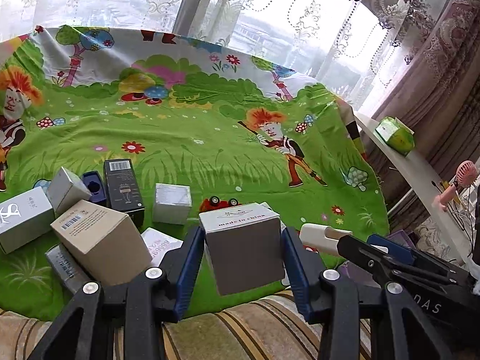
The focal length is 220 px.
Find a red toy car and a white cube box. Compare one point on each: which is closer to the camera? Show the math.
Red toy car: at (214, 202), depth ≈ 27.8 cm
White cube box: at (172, 204), depth ≈ 24.6 cm
Depths: 24.6 < 27.8
Answer: white cube box
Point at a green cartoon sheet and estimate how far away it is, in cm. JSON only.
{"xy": [224, 122], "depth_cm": 50.4}
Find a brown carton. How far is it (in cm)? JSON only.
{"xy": [101, 236], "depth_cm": 13.3}
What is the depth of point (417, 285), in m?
0.085
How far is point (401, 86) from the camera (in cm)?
79.0
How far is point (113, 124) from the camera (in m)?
0.363
